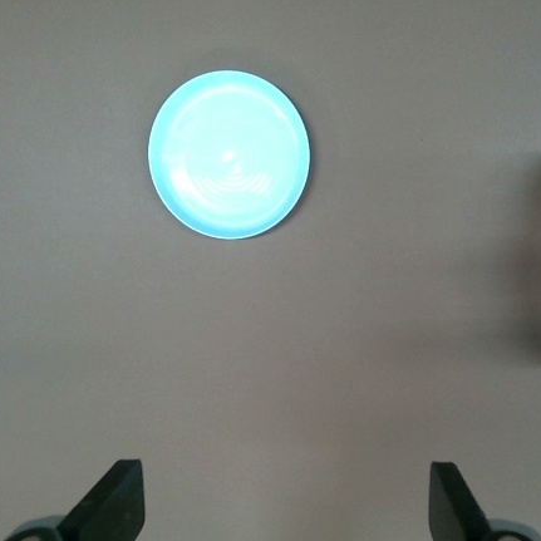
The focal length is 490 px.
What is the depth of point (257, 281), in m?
0.594
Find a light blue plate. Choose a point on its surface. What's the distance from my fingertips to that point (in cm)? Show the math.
Where the fingertips would meet: at (285, 489), depth ≈ 16.4 cm
Light blue plate: at (227, 143), depth ≈ 56.0 cm
Forward = object depth - fingertip depth = 56.0 - 16.4 = 39.6 cm
Right of the fingertips ≈ -9.2 cm
Down from the fingertips ≈ -24.9 cm
Distance = √(forward² + right² + down²) = √(39.6² + (-9.2)² + (-24.9)²) = 47.7 cm
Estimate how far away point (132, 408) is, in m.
0.633
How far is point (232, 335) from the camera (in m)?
0.608
